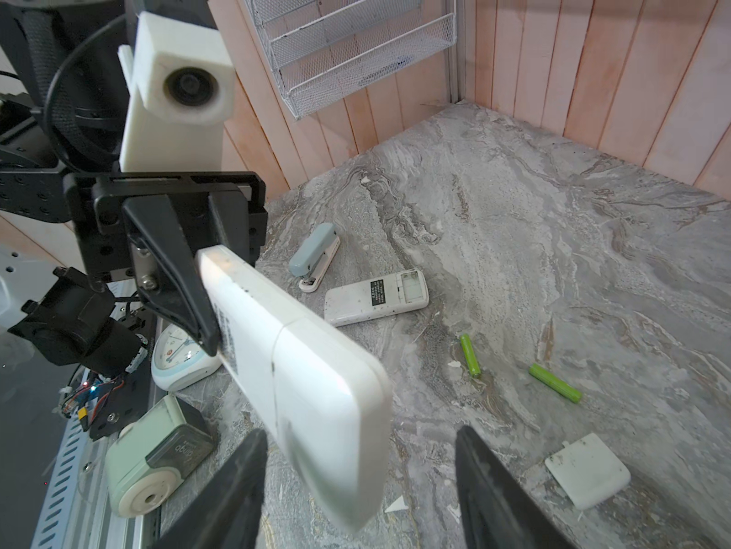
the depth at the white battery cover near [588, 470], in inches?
9.6 in.
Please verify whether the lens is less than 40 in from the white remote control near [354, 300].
Yes.
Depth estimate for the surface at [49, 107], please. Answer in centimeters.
17.1 cm.
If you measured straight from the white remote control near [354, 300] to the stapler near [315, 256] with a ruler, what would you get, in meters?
0.090 m.
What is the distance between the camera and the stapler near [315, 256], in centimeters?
43.5 cm.
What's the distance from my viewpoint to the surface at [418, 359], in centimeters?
34.1 cm.
